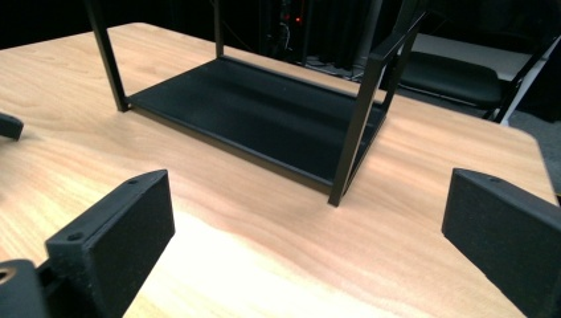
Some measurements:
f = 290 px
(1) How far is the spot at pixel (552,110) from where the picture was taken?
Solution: The spot at pixel (552,110) lies at roughly 1782 mm from the camera.
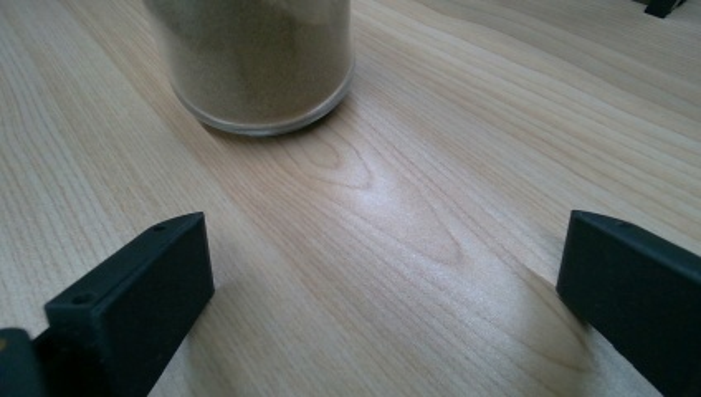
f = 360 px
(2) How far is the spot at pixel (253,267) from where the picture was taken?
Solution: The spot at pixel (253,267) lies at roughly 117 mm from the camera.
